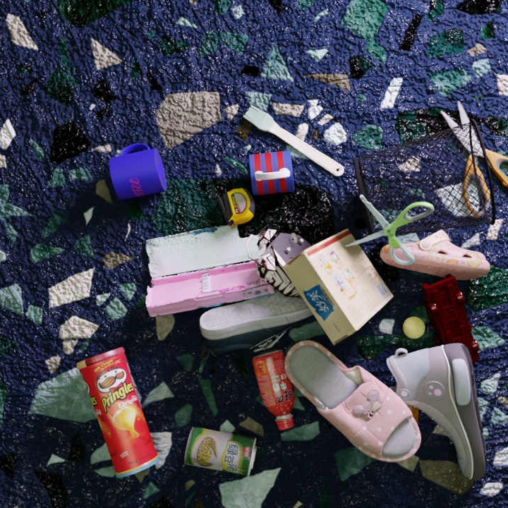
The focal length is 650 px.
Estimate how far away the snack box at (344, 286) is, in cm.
111.0
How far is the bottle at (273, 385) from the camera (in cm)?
116.9
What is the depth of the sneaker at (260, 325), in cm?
116.5
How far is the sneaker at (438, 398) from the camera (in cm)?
114.3
